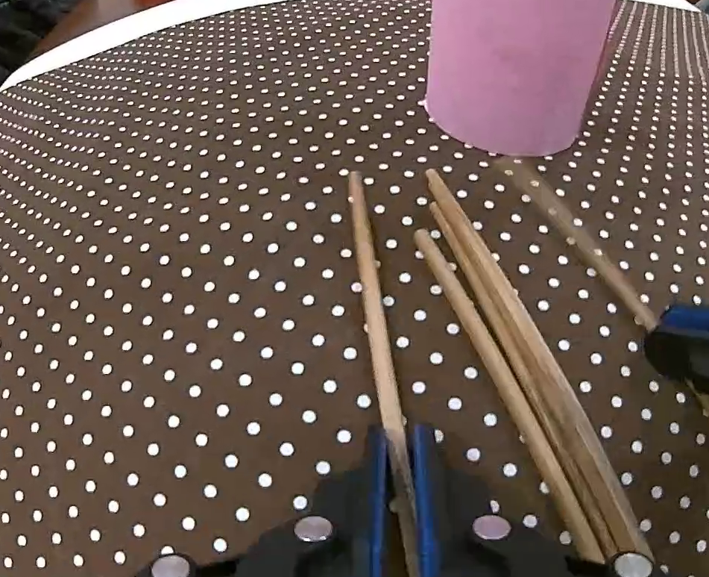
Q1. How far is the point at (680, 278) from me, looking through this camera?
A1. 153 mm or so.

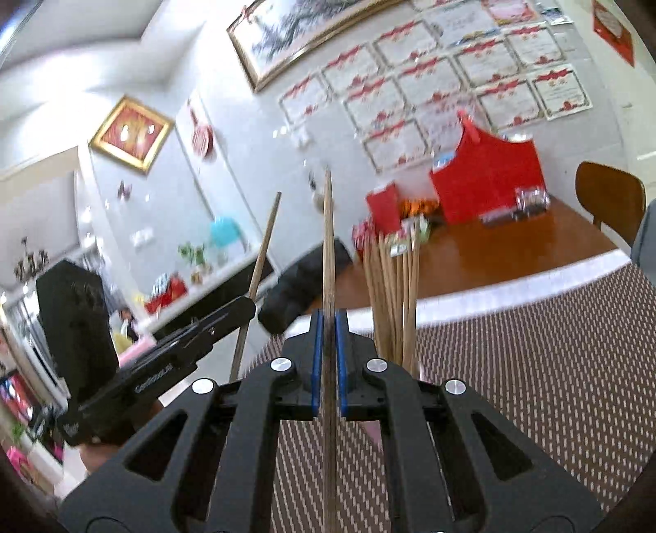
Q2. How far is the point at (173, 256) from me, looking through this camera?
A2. 1316 mm or so.

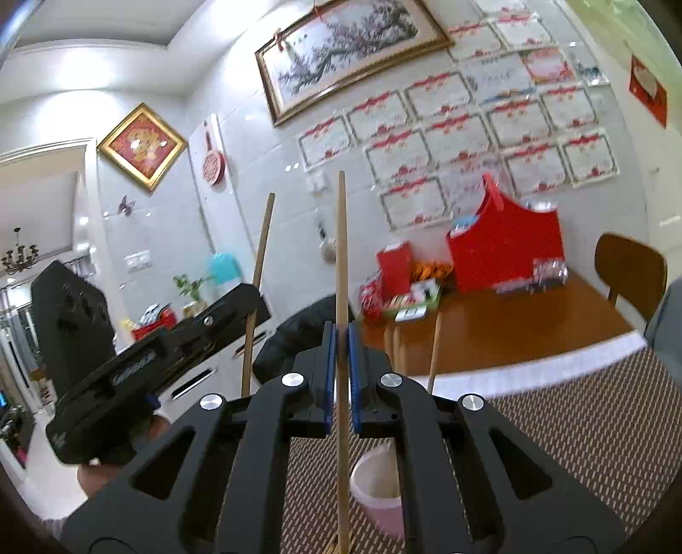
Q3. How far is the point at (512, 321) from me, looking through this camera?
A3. 538 mm or so.

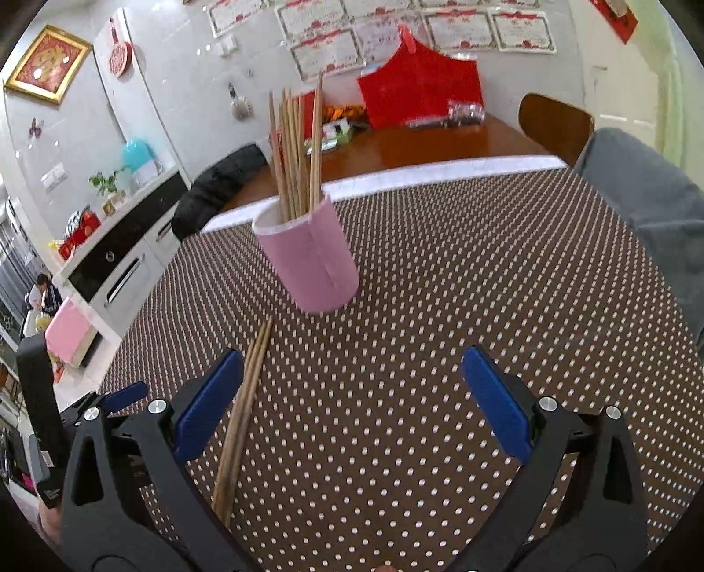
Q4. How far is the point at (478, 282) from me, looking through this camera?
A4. 252 mm or so.

